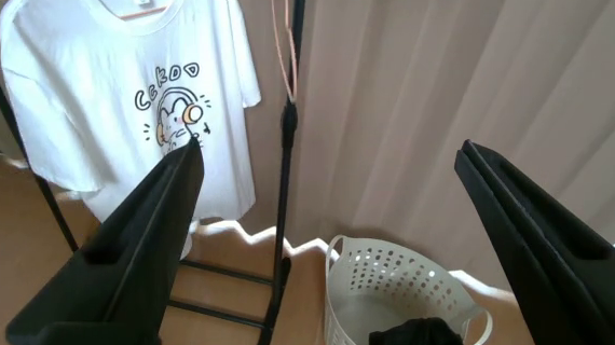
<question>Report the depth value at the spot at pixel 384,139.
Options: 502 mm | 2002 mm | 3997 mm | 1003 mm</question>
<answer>1003 mm</answer>
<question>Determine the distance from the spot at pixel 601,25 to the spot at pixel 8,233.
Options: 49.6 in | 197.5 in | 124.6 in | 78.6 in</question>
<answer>78.6 in</answer>
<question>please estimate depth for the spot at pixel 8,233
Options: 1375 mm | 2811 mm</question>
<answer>1375 mm</answer>
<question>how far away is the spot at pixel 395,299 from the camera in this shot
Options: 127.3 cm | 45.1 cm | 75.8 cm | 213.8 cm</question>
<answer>127.3 cm</answer>
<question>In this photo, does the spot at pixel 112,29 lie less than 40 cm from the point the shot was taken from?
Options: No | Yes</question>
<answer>No</answer>
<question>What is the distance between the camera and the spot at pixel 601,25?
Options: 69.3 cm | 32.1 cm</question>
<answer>69.3 cm</answer>
